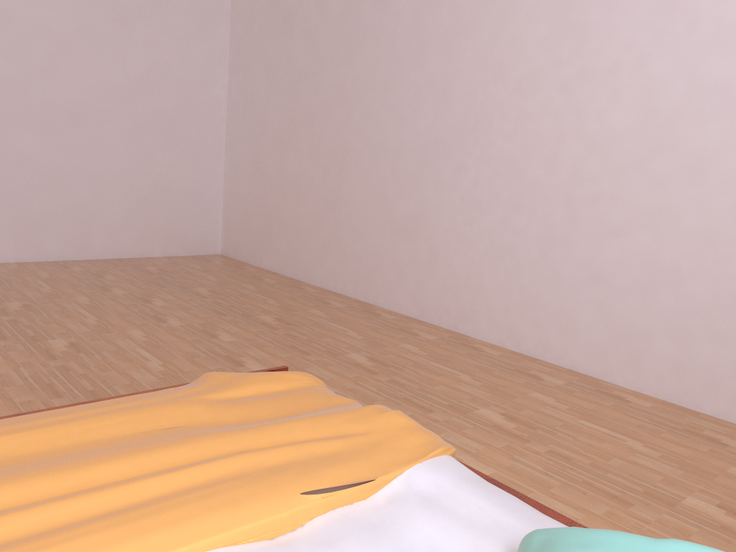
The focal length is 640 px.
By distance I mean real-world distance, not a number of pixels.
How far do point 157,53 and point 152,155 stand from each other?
0.81 meters

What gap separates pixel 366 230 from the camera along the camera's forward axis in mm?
4290

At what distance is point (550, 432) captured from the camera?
94.3 inches

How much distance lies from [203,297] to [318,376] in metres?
1.55

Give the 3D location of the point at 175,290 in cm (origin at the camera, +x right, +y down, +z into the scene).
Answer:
(-128, 9, 423)

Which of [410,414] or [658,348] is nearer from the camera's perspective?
[410,414]

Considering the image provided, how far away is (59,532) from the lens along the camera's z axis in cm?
98

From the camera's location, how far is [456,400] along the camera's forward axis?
8.66 feet

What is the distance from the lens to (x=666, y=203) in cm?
280

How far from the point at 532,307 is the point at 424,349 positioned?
612 millimetres

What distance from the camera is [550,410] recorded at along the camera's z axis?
8.61 feet

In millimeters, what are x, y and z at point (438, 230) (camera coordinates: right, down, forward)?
(423, -273, 3807)

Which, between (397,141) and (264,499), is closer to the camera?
(264,499)

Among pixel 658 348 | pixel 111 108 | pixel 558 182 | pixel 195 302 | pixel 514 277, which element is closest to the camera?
pixel 658 348

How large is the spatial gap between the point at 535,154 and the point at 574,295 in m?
0.75

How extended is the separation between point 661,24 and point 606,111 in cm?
42

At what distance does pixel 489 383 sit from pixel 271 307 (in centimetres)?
160

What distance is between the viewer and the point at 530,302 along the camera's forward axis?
336 cm

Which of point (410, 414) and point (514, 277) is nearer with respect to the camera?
point (410, 414)

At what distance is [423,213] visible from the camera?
3.89 metres

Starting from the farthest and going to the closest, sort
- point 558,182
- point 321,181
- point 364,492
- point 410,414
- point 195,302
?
point 321,181, point 195,302, point 558,182, point 410,414, point 364,492

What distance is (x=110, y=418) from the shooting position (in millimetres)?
1420

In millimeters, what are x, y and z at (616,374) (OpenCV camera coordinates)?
(1176, 465, 3019)
